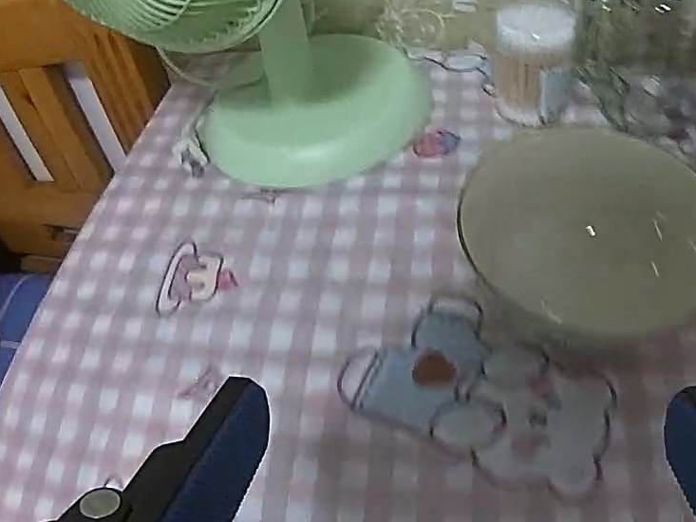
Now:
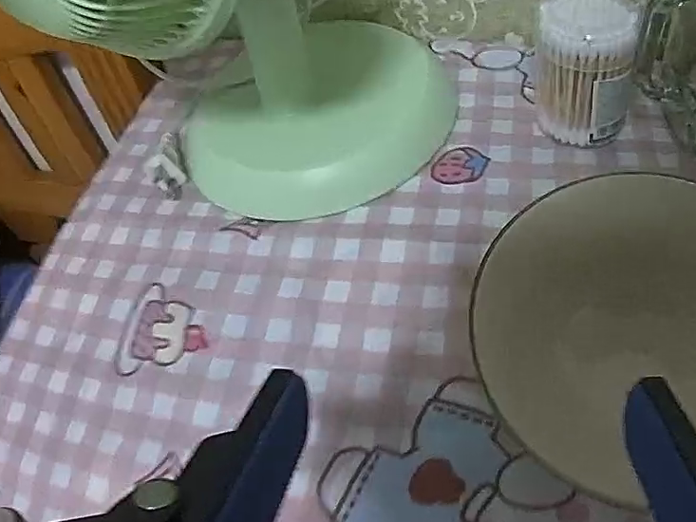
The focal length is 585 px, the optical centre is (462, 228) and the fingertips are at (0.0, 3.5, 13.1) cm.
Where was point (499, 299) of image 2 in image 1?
[482, 220]
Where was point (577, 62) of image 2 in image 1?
[528, 56]
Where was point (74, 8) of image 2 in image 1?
[153, 2]
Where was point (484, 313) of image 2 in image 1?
[471, 231]
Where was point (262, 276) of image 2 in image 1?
[281, 230]
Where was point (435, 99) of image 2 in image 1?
[414, 93]
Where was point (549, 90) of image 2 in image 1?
[505, 82]
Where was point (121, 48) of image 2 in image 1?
[173, 43]
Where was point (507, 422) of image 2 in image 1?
[489, 318]
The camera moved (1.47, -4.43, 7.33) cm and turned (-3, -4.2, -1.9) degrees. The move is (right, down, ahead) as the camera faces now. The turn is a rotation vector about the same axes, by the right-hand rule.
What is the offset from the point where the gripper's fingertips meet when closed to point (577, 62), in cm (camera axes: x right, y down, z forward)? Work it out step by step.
Match in image 1: (528, 56)
Lens distortion: small
With the camera's turn undone = (528, 56) rotated by (3, 4.2, 1.9) degrees = (580, 23)
Parallax in y = 23 − 62 = -39 px
Pixels from centre = 23 − 228 = -205 px
Depth = (focal length × move down − pixels from centre × move ahead) / parallax = (585 × (-4.43) − (-205) × 7.33) / (-39) = (-2591.55 − (-1502.65)) / (-39) = -1088.9 / (-39) = 27.9 cm
Right of the camera ≈ 5.7 cm
Down from the camera ≈ -8.3 cm
From the fingertips = (right, down, depth) − fingertips = (5.7, -8.3, 27.9) − (0.0, 3.5, 13.1) = (5.7, -11.8, 14.8) cm
If I closed now, would that point be between the fingertips? no
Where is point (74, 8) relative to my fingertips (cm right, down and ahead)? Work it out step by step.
Match in image 1: (153, 2)
Lens distortion: too large to triangulate
Depth by eye ≈ 16.6 cm
Right of the camera ≈ -14.0 cm
Down from the camera ≈ -8.0 cm
From the fingertips = (right, down, depth) − fingertips = (-14.0, -8.0, 16.6) − (0.0, 3.5, 13.1) = (-14.0, -11.5, 3.5) cm
If I closed now, would that point be between the fingertips? no
